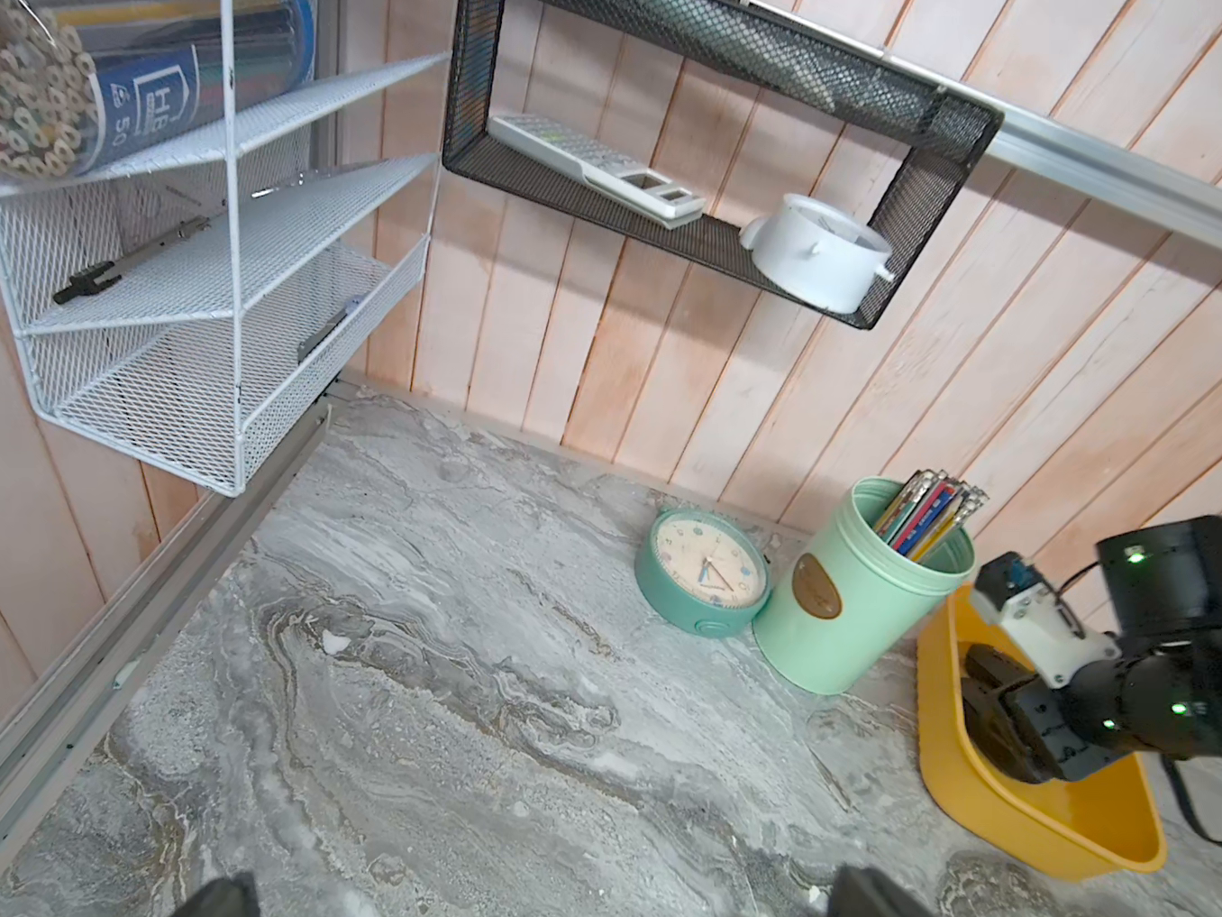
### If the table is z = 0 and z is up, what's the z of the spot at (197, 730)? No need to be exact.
0 mm

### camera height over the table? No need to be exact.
400 mm

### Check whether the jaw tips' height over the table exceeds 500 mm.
No

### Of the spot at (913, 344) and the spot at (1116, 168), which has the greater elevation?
The spot at (1116, 168)

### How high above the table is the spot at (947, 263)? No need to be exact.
265 mm

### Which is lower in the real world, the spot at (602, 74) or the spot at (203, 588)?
The spot at (203, 588)

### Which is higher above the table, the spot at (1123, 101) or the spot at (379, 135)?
The spot at (1123, 101)

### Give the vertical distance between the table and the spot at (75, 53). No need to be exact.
316 mm

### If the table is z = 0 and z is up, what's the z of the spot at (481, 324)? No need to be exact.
79 mm

